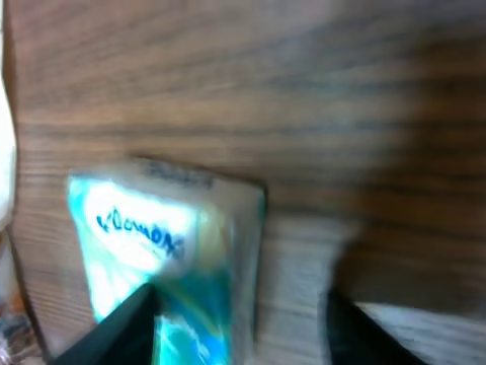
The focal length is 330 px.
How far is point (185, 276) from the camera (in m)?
0.087
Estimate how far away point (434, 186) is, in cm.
7.9
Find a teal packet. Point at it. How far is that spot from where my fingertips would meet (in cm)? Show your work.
Where the fingertips would meet: at (248, 301), depth ≈ 9.5 cm
Teal packet: at (167, 218), depth ≈ 8.4 cm
Ahead = object depth - fingertip depth = 8.4 - 9.5 = -1.1 cm
Right of the fingertips ≈ -2.1 cm
Down from the fingertips ≈ -2.5 cm
Total distance = sqrt(ahead^2 + right^2 + down^2) = sqrt((-1.1)^2 + (-2.1)^2 + (-2.5)^2) = 3.4 cm
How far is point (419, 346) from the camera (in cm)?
9.4
